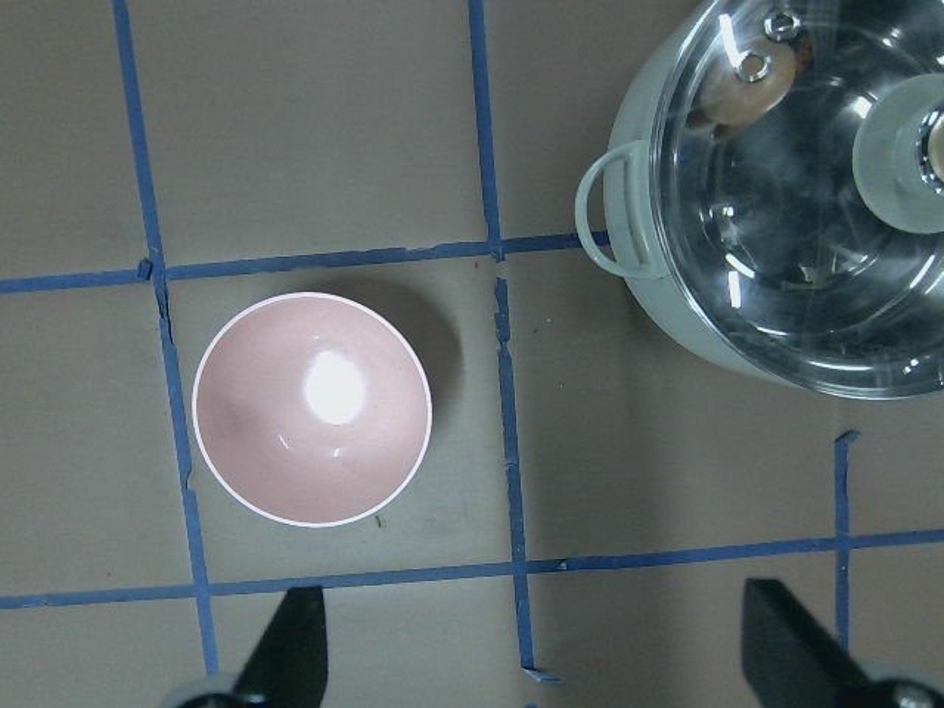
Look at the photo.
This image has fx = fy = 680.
How far forward, along the gripper's axis, is the lid from the tips of the jaws, in centimeters? 29
Would you say the lid is left or right of the gripper? right
Along the direction of approach, how far does the bowl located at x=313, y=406 lie ahead of the tips, in centimeters? 32
by how far is the lid above or below the gripper axis in the wrist cam image
Use centimeters. up: 16
